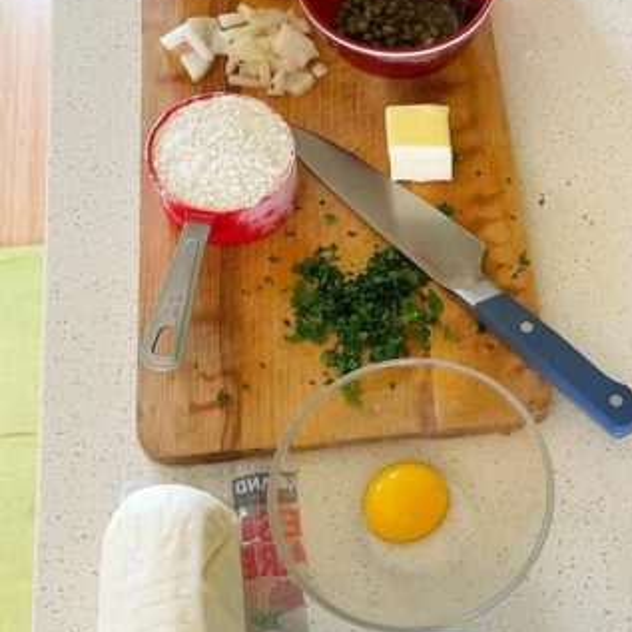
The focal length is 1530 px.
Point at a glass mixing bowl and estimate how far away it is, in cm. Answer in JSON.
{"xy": [409, 435], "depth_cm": 82.5}
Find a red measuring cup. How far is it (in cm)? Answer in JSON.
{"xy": [194, 248], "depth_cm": 83.4}
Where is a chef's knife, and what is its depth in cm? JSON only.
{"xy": [467, 278], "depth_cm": 85.9}
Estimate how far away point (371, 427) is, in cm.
82.0
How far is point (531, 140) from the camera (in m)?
0.938
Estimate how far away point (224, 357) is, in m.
0.836
